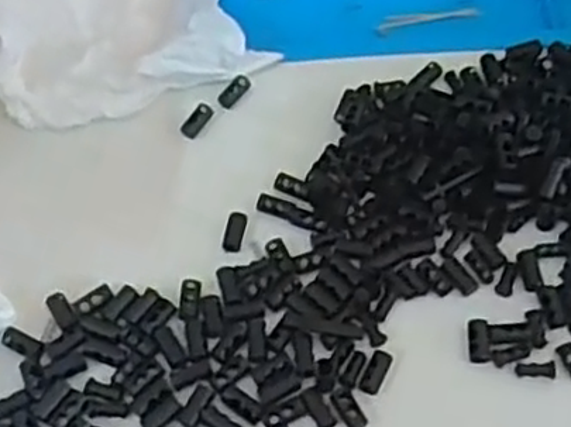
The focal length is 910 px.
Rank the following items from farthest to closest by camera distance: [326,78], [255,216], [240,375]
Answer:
1. [326,78]
2. [255,216]
3. [240,375]

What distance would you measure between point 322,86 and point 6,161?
168 mm

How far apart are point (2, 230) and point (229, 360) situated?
13.4 centimetres

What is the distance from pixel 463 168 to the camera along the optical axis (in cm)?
43.3

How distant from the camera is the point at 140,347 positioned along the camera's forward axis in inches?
15.85

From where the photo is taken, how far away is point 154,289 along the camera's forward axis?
41.7 cm

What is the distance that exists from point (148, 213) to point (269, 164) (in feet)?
0.212

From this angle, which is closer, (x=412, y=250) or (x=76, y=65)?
(x=412, y=250)

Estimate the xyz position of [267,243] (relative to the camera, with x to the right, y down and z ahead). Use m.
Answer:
(-0.009, 0.014, 0.431)

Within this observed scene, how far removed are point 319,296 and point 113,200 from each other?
116 millimetres

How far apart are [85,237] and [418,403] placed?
0.175m

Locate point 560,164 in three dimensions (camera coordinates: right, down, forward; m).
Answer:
(0.130, -0.023, 0.429)

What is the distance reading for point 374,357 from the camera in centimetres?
39.7

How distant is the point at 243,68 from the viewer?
19.11 inches

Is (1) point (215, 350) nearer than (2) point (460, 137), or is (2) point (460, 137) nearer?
(1) point (215, 350)

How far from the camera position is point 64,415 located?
386mm

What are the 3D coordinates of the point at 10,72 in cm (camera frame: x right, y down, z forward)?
(-14.6, -7.5, 48.5)

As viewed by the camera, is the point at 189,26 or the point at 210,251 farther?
the point at 189,26

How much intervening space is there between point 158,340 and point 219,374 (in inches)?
1.26

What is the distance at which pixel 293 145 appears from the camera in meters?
0.460

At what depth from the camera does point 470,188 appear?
0.430 meters

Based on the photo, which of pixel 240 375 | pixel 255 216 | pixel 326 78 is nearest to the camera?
pixel 240 375

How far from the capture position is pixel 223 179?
1.480ft
